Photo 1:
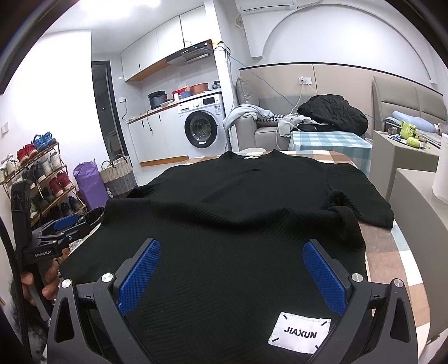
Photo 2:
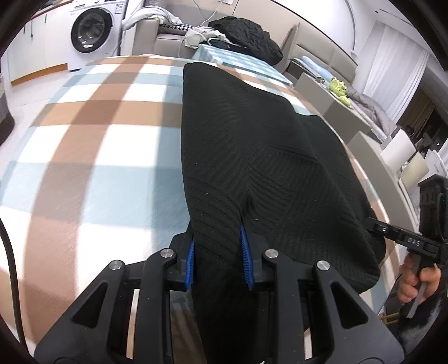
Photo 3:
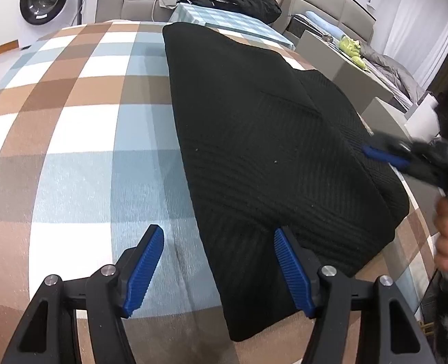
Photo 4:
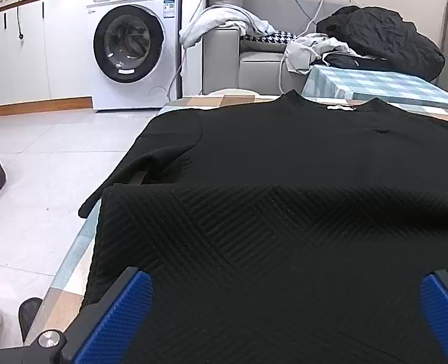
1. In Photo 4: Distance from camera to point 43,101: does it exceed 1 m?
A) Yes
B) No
A
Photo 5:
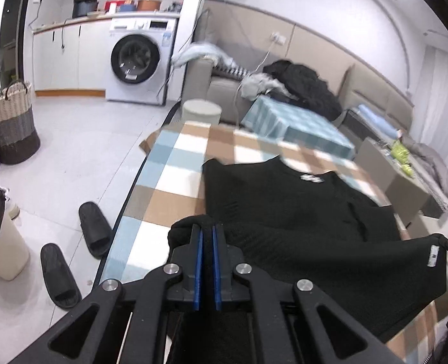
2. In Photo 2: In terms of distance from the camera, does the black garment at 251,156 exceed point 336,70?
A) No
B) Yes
A
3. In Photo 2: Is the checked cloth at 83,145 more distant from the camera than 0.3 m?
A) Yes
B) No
B
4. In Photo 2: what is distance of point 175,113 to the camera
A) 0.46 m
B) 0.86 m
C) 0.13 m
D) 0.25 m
D
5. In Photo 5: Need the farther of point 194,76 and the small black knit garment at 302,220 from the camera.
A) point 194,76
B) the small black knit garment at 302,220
A
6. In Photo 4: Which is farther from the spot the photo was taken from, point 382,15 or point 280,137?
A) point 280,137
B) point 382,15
B
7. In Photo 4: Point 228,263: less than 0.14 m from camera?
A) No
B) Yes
A
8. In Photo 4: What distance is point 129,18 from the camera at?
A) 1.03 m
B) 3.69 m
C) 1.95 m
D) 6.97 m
C
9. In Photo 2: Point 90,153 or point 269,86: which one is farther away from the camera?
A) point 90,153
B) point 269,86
B
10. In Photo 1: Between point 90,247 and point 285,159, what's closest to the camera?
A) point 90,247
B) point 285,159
A
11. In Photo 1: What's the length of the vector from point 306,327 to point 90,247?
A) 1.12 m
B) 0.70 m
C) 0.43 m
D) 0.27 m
C
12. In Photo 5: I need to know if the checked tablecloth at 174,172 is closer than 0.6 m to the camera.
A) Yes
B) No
A
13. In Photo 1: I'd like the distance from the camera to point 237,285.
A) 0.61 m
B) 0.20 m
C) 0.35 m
B
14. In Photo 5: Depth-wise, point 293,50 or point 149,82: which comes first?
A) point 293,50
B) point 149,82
B
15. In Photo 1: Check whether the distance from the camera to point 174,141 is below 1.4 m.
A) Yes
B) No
B
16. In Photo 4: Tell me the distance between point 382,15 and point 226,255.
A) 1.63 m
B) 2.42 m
B
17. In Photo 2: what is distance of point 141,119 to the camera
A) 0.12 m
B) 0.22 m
B
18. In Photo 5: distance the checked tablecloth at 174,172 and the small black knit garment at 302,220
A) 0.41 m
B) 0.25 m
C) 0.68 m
B
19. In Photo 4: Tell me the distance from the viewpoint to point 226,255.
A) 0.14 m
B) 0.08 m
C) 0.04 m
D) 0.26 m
D
